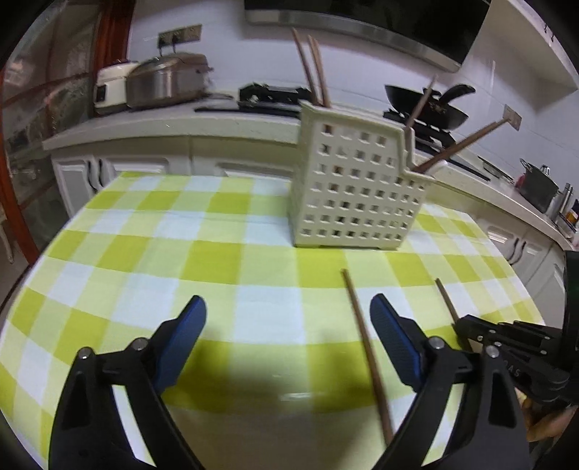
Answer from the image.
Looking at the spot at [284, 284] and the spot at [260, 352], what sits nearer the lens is the spot at [260, 352].
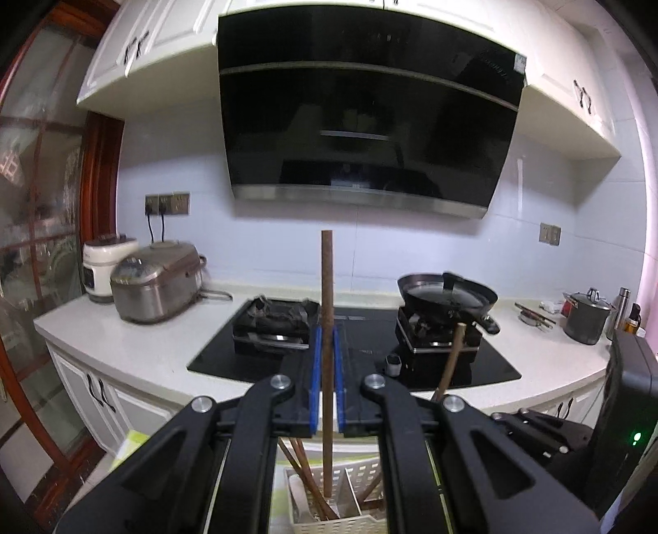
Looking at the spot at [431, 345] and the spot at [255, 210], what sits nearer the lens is the spot at [431, 345].
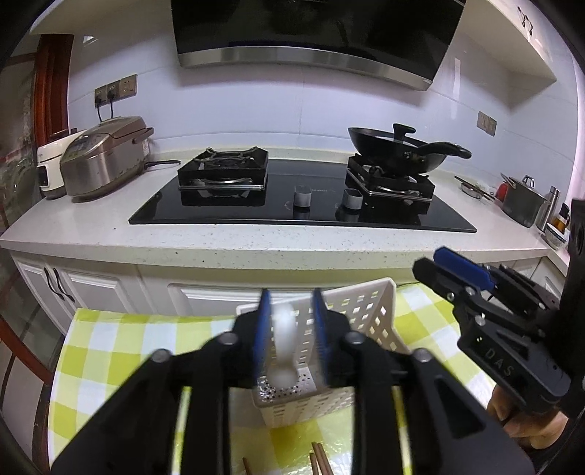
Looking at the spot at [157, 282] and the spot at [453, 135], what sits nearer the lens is the spot at [157, 282].
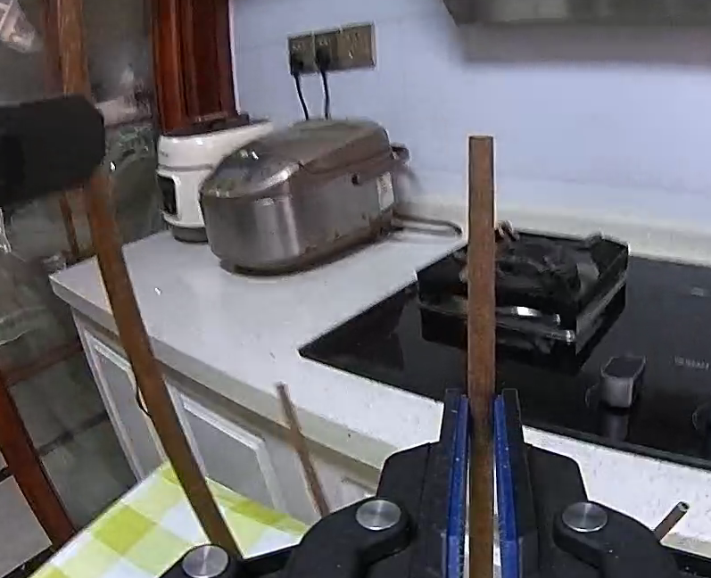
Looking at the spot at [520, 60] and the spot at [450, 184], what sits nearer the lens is the spot at [520, 60].
